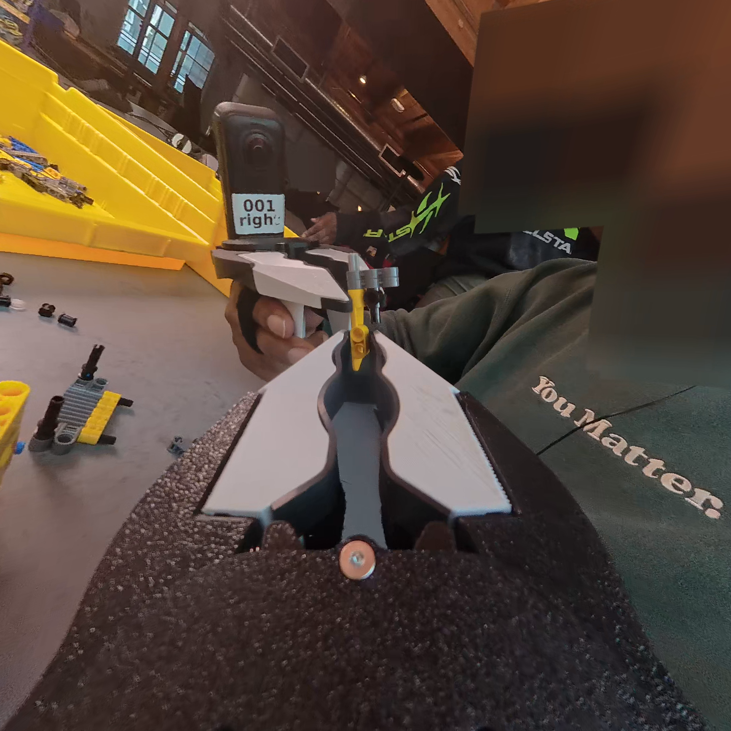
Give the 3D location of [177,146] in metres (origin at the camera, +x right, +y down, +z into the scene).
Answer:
(-0.508, -0.592, 0.829)

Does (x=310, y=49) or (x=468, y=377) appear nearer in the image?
(x=468, y=377)

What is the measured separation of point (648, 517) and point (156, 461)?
28.4 centimetres

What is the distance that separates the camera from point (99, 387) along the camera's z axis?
18.6 centimetres

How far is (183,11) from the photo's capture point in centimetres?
352.8

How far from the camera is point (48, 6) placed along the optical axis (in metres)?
2.49

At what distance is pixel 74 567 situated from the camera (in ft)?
0.41

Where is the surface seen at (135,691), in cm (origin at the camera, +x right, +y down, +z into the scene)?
(-2.9, 4.1, 3.9)

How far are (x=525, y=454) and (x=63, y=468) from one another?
20.1 centimetres

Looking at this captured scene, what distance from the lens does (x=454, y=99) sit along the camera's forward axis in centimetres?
339.1

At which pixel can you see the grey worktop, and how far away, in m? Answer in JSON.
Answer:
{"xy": [138, 356], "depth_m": 0.237}

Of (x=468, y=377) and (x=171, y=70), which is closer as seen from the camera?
(x=468, y=377)

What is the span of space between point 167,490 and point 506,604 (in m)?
0.07

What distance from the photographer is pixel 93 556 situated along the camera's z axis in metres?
0.13

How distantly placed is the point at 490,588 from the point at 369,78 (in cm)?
612.1

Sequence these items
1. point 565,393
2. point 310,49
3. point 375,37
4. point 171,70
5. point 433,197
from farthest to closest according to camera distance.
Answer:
point 310,49, point 171,70, point 375,37, point 433,197, point 565,393

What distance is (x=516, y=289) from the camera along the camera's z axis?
13.15 inches

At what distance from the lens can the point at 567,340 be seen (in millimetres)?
272
